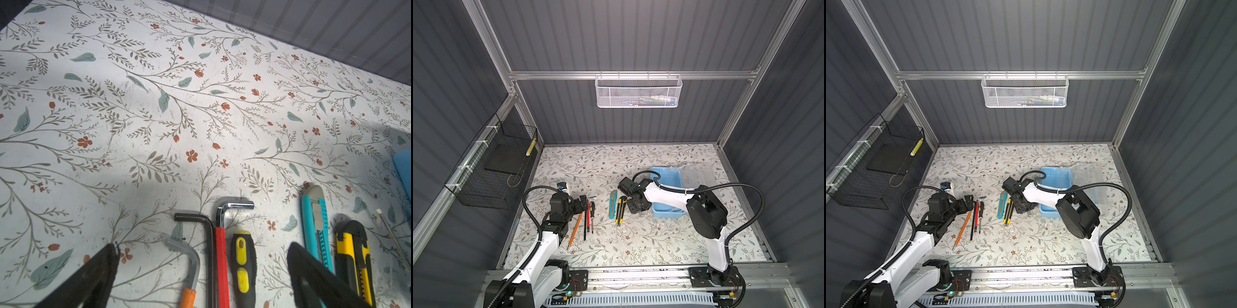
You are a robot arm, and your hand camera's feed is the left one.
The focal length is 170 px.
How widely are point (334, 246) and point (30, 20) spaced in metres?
0.528

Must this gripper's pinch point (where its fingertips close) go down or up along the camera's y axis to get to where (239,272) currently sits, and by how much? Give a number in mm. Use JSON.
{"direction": "down", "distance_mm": 58}

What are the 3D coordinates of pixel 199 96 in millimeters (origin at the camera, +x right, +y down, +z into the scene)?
(-9, -87, 279)

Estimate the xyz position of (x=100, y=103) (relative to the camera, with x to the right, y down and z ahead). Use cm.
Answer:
(-14.0, -6.3, 22.8)

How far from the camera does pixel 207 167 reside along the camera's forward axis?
230mm

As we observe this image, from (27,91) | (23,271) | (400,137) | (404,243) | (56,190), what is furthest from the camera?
(400,137)

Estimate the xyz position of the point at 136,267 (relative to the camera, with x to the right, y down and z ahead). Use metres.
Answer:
(-0.066, 0.102, 0.165)

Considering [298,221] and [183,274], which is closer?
[183,274]

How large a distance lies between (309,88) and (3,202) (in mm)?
489

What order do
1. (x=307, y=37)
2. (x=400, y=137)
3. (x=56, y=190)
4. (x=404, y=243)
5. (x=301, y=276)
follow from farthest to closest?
1. (x=307, y=37)
2. (x=400, y=137)
3. (x=404, y=243)
4. (x=56, y=190)
5. (x=301, y=276)

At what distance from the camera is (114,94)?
23.9 centimetres

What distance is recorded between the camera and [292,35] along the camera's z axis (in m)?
0.454

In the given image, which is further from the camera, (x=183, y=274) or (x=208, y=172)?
(x=208, y=172)

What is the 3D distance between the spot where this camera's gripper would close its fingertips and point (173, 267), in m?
0.101

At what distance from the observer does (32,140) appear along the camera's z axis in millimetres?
187

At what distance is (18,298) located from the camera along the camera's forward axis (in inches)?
5.35

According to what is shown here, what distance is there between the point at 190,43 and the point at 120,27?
0.408ft

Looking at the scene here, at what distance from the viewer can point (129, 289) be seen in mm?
157

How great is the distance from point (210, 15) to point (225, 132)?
335mm

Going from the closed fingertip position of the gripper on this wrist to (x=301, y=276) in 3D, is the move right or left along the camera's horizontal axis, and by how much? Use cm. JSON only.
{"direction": "right", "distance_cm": 4.8}

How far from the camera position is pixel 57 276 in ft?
0.482

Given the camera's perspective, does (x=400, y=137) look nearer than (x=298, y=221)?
No

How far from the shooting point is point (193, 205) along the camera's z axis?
8.04 inches

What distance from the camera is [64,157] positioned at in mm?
189

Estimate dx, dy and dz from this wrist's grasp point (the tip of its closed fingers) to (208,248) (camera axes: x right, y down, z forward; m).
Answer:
(0.006, 0.043, 0.091)

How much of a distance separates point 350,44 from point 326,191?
42.5 centimetres

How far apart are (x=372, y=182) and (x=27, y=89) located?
525 millimetres
